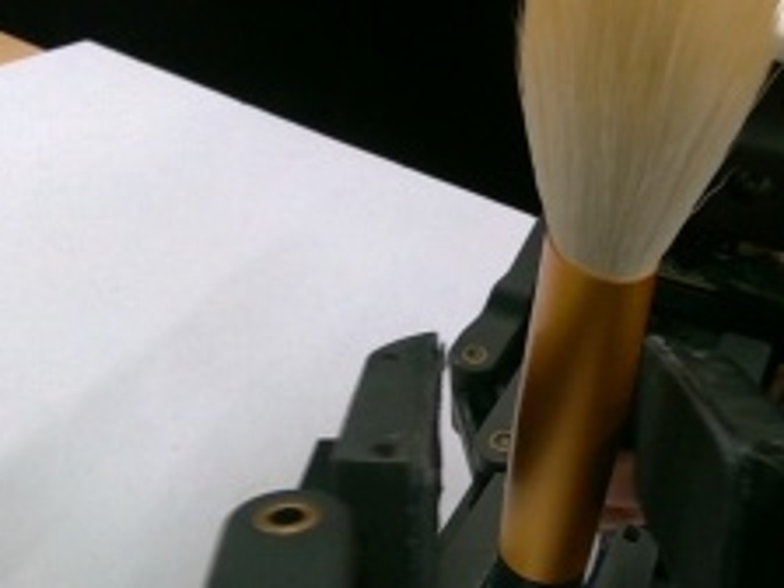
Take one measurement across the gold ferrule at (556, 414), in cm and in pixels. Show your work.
Actual size: about 1.3 cm
Opposite edges: (519, 407), (622, 428)
Apparent size = sqrt((622 - 519)^2 + (428 - 407)^2) = 105 px
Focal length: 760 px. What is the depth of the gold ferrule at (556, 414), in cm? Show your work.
Depth = focal length * actual size / apparent size = 760 * 1.3 / 105 = 9.4 cm
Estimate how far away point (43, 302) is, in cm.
32.4
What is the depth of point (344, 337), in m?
0.366
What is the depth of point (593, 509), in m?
0.101
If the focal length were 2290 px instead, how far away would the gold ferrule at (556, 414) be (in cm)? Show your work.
Depth = focal length * actual size / apparent size = 2290 * 1.3 / 105 = 28.4 cm
